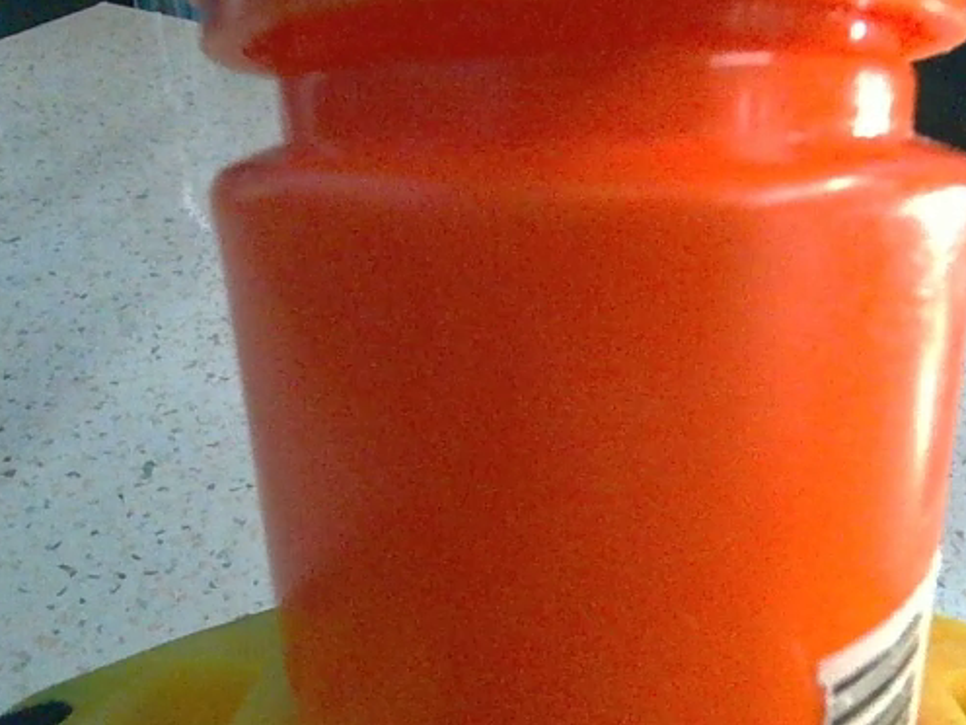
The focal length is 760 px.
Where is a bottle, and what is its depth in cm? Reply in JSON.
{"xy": [600, 238], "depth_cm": 4.2}
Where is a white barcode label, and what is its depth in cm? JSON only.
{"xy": [873, 681], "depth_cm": 5.4}
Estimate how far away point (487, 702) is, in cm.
5.0
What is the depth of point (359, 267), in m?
0.045
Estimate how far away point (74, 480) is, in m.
0.233
